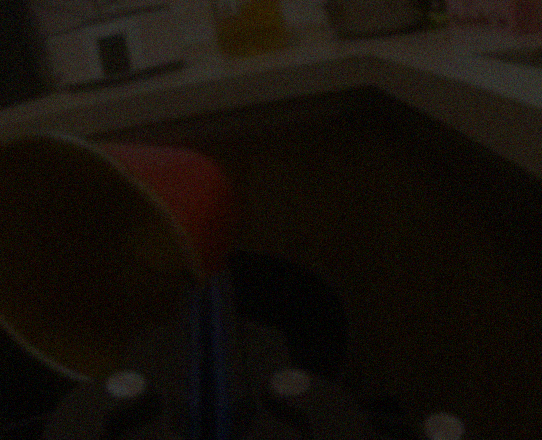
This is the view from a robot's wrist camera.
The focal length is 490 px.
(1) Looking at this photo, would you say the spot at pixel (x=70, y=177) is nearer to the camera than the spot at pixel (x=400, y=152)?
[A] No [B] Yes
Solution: [B] Yes
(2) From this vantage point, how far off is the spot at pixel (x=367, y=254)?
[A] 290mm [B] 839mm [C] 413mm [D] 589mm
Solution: [B] 839mm
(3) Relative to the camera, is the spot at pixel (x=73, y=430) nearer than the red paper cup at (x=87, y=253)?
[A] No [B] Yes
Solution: [B] Yes
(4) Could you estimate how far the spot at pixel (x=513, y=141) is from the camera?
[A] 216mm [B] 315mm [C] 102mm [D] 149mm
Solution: [B] 315mm
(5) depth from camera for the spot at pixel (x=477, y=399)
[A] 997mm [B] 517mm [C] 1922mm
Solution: [B] 517mm
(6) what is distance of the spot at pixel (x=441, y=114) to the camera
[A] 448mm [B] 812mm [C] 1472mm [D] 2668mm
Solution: [A] 448mm
